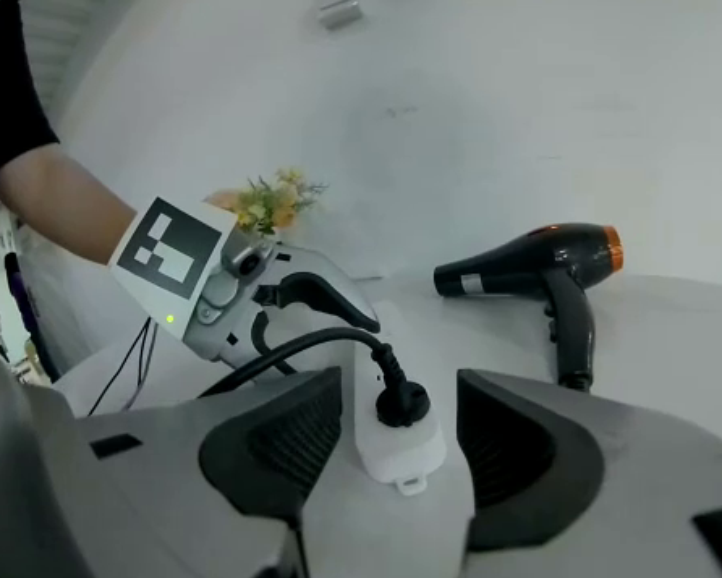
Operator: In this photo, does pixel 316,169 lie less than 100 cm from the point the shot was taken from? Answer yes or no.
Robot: yes
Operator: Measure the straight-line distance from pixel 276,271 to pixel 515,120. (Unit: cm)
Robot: 46.9 cm
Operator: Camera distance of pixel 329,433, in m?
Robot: 0.098 m
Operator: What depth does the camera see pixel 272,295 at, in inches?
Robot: 8.3 in
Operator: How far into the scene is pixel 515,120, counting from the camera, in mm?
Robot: 323 mm
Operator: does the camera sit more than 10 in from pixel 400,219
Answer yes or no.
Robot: yes
